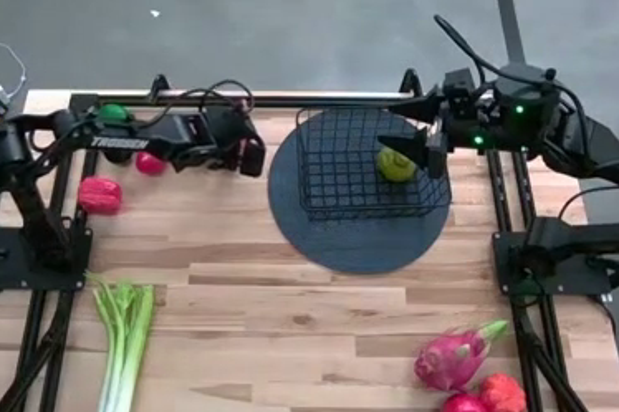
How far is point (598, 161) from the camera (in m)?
0.661
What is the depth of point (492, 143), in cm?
71.9
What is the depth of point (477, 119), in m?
0.709
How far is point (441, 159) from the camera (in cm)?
68.5
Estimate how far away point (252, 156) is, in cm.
100.5
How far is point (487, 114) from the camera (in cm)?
71.8
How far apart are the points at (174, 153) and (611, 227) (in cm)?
70.5
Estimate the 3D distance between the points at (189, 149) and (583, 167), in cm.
56.5
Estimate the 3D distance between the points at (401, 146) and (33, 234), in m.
0.608
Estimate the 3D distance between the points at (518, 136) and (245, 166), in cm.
49.2
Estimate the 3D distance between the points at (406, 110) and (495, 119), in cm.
14.0
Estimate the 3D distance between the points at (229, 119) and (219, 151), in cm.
9.2
